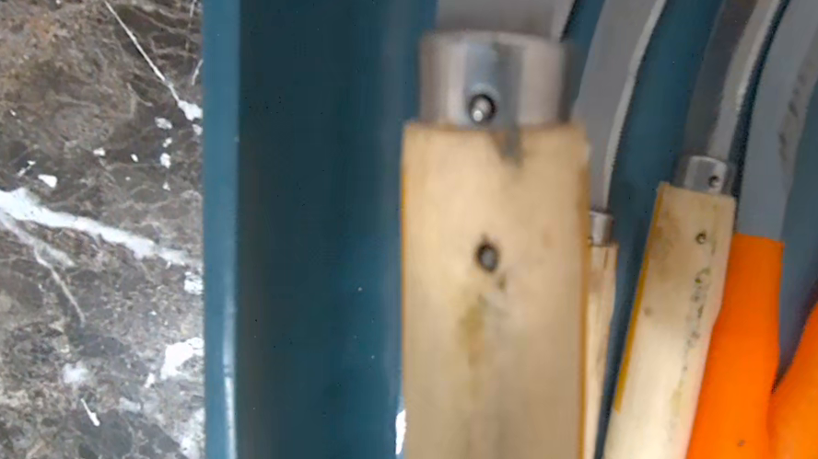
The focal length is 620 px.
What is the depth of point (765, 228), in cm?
17.3
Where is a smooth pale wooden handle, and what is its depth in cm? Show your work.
Position in the image: (693, 215)
Edge pixels: (614, 398), (694, 416)
Size in the image = sqrt((694 - 614)^2 + (416 - 398)^2) = 82 px
Real size ≈ 2.2 cm
Distance = focal length * real size / size in the image = 620 * 2.2 / 82 = 16.6 cm
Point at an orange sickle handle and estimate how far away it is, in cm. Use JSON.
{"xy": [809, 403], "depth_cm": 17.9}
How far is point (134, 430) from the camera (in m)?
0.210
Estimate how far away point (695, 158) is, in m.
0.168
